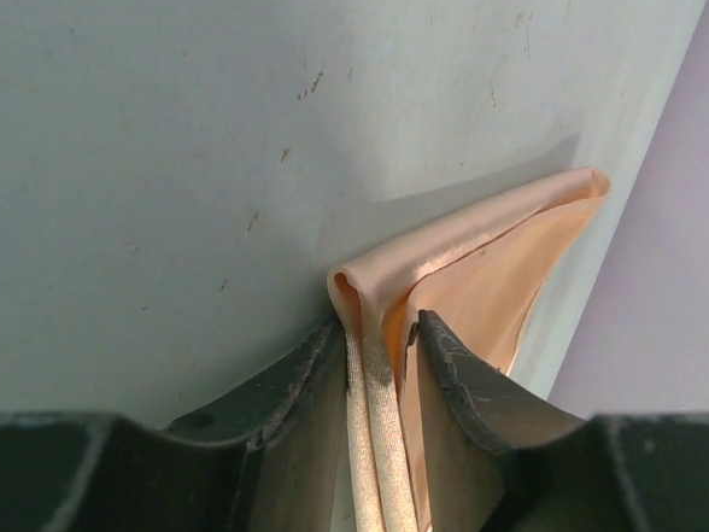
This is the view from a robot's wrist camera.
- relative depth the spot at <292, 391> wrt the spot at <632, 465> (centimetres): 5.7
- viewer distance to the spot at <643, 344> (centimetres): 68.8
- distance from camera to the spot at <579, 281> (centimetres): 53.4
- estimated depth of the spot at <539, 75> (centimetres): 21.0
- range to the spot at <119, 299> (centimetres): 8.9
- camera range to the spot at <160, 168> (centimetres): 8.5
- estimated 3D distance, the spot at <539, 75> to the spot at <643, 344> (centimetres): 60.4
